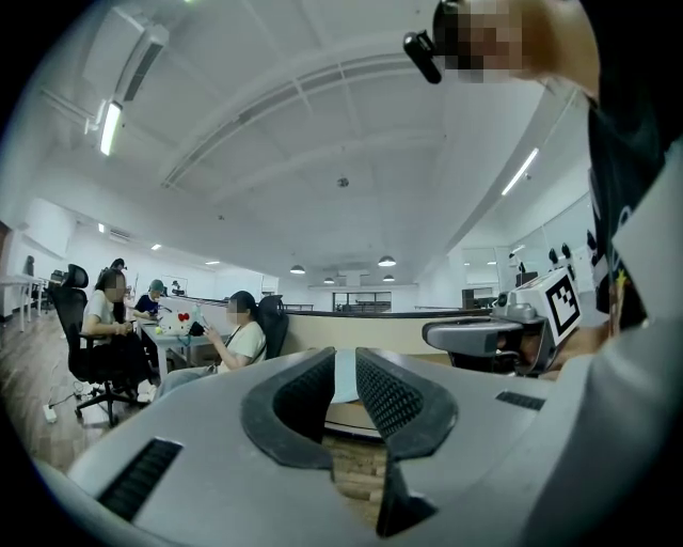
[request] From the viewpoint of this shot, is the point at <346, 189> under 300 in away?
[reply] Yep.
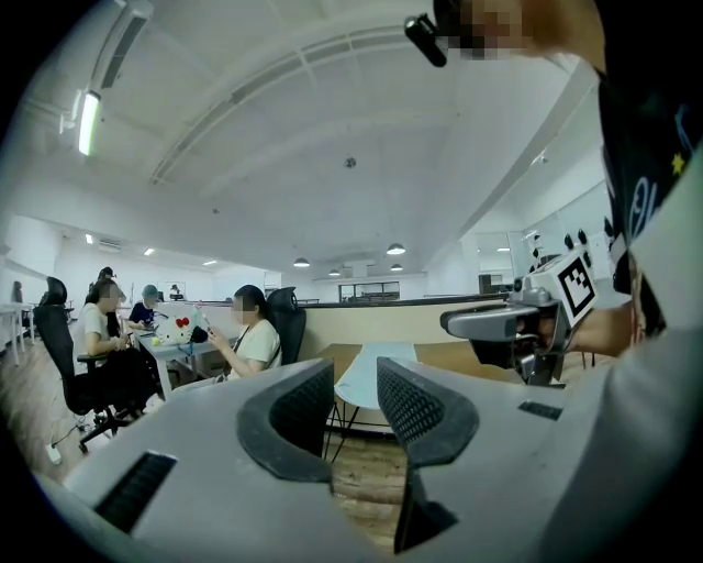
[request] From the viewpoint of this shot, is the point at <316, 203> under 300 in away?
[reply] Yep.
